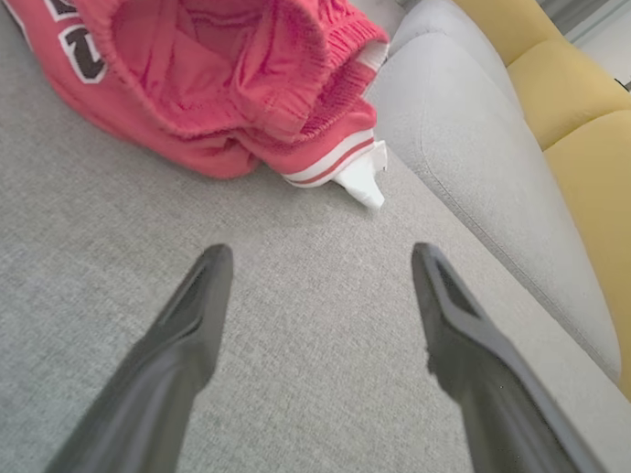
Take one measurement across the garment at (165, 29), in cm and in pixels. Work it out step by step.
Real span ≈ 15.5 cm
Opposite edges: (20, 26), (384, 34)
Span in pixels = √((384 − 20)² + (34 − 26)²) = 364 px
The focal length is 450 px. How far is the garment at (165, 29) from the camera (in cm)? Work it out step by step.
Depth = focal length × real span ÷ span in pixels = 450 × 15.5 ÷ 364 = 19.2 cm
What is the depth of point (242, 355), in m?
0.177
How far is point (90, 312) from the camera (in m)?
0.149
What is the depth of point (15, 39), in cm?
18.9
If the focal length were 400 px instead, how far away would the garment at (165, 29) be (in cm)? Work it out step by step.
Depth = focal length × real span ÷ span in pixels = 400 × 15.5 ÷ 364 = 17.0 cm
